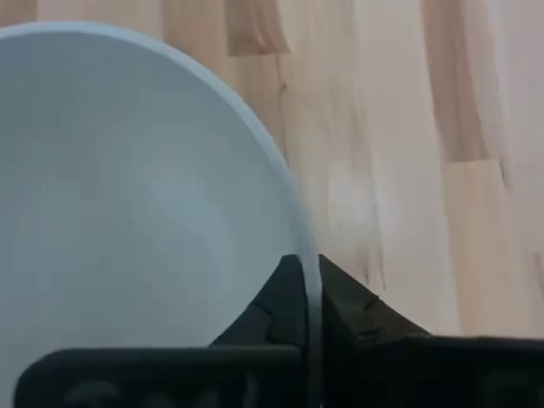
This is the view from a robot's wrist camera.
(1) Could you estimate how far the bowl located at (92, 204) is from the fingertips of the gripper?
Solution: 89mm.
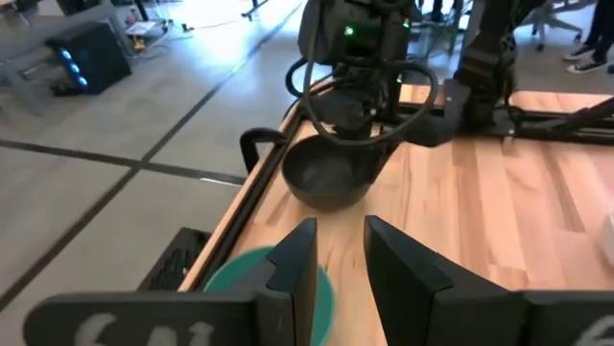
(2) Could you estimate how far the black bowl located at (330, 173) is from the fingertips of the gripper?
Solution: 432mm.
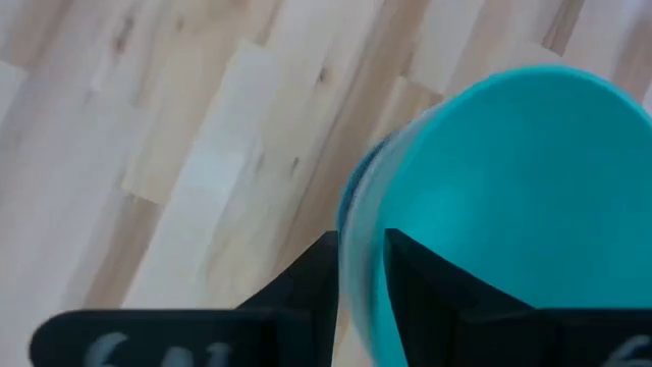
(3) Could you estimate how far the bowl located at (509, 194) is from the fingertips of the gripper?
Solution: 114mm.
